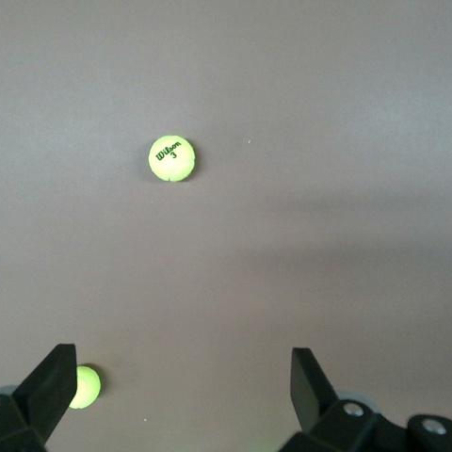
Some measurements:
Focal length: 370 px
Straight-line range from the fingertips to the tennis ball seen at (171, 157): 16 inches.
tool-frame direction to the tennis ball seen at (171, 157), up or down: Up.
